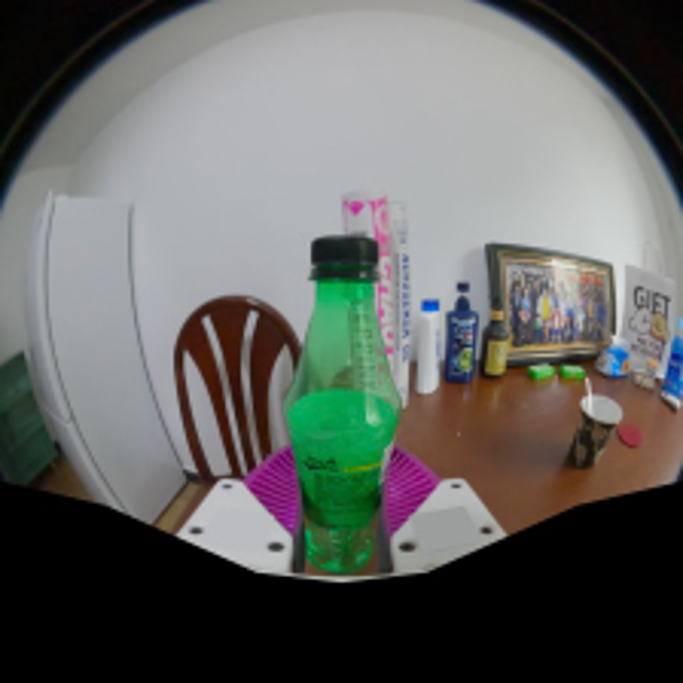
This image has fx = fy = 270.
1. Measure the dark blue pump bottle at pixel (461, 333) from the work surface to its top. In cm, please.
17.7
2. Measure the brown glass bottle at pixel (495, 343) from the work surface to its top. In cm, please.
17.8
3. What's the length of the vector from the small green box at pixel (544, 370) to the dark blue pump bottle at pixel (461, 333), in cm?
28.9
